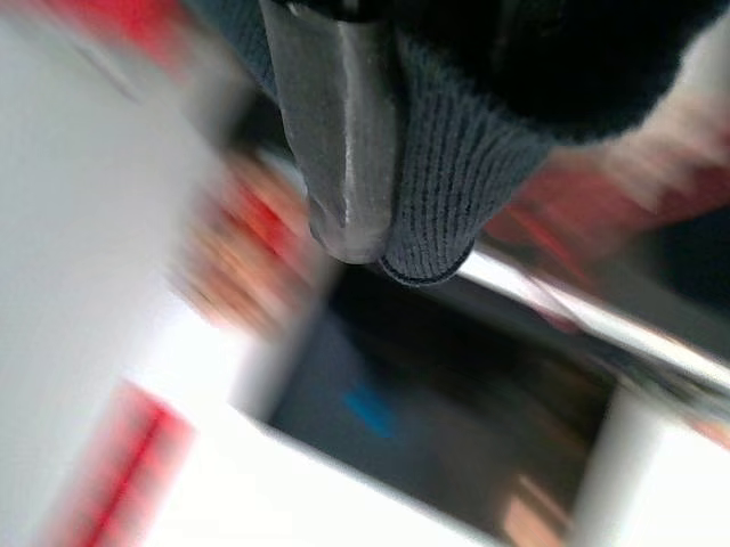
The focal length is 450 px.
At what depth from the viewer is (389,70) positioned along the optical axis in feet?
0.233

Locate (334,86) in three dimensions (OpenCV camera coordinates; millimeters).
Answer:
(-5, -32, 75)

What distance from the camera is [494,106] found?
0.221ft

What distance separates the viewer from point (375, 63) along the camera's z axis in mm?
69

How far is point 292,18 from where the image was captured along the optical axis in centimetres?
6.9

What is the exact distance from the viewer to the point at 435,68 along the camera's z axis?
68mm

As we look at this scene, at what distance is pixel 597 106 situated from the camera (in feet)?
0.212

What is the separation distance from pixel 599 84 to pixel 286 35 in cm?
4.8

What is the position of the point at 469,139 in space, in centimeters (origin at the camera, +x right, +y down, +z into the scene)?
(1.7, -2.3, 7.5)

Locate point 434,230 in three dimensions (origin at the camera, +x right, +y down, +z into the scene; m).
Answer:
(0.012, -0.009, 0.081)

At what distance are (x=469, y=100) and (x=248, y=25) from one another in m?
0.053

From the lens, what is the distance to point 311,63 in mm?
73

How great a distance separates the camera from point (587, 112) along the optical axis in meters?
0.065

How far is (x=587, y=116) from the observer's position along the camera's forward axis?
0.064 metres
